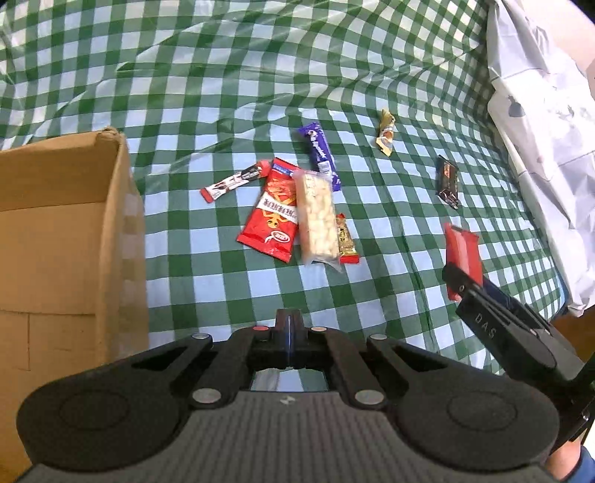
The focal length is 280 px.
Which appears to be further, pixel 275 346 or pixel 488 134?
pixel 488 134

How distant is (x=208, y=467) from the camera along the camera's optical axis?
0.119 ft

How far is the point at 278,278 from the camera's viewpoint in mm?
316

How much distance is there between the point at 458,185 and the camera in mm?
487

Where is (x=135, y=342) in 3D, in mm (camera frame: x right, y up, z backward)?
(-131, -80, -199)

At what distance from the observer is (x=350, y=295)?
32.6cm

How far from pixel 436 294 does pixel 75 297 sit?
17.86 inches

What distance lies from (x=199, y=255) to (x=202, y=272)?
21mm

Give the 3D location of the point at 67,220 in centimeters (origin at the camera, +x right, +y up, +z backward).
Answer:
(-26.0, 3.3, -24.6)

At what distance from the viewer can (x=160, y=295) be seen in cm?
27.3

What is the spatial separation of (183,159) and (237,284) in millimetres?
191

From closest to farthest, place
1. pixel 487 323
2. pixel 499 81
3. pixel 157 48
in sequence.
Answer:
1. pixel 487 323
2. pixel 157 48
3. pixel 499 81

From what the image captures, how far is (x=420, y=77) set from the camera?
1.659ft

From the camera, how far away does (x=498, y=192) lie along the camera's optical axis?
0.530 metres

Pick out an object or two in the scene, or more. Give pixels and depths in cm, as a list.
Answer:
- cardboard box (55, 241): 23.2 cm

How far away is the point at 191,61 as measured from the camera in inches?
13.74

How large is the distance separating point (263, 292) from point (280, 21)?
0.434m

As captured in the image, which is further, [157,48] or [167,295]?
[157,48]
